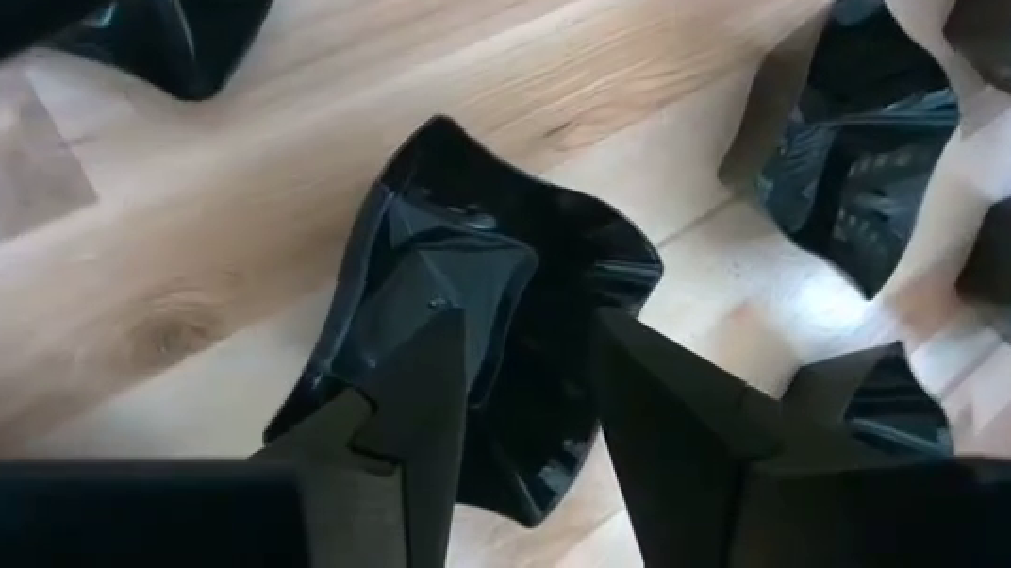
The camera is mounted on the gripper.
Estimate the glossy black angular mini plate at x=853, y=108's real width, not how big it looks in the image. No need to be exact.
76mm
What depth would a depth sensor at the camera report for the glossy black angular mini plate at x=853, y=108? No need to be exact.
210mm
